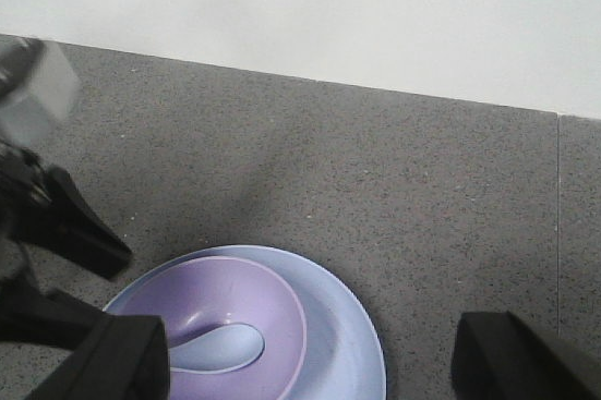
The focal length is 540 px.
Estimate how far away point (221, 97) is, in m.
0.64
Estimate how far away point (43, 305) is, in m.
0.27
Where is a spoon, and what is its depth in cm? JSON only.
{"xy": [228, 348], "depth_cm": 40.1}
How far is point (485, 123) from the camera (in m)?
0.58
